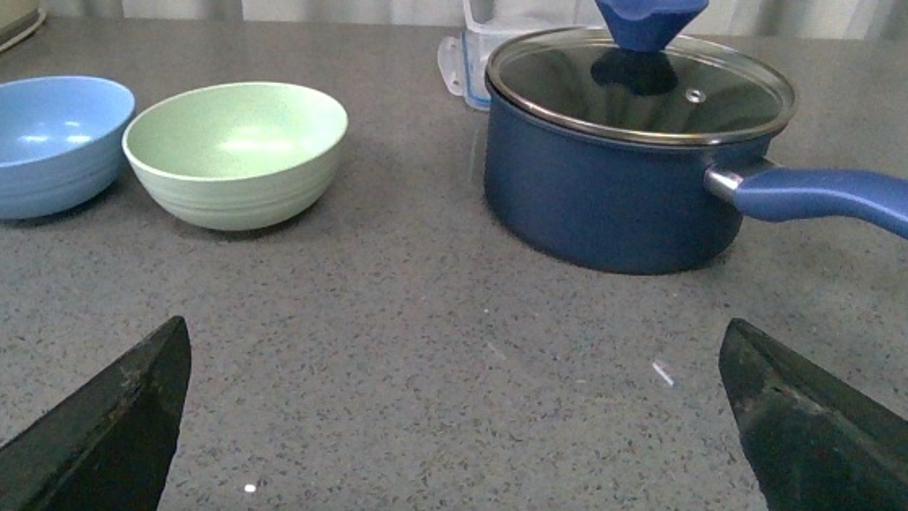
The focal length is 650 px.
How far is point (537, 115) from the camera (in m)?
0.335
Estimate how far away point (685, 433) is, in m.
0.269
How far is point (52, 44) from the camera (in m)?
0.706
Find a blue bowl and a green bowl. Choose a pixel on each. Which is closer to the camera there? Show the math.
Blue bowl: at (23, 172), depth ≈ 35.6 cm
Green bowl: at (239, 156), depth ≈ 45.2 cm
Depths: 35.6 < 45.2
Answer: blue bowl
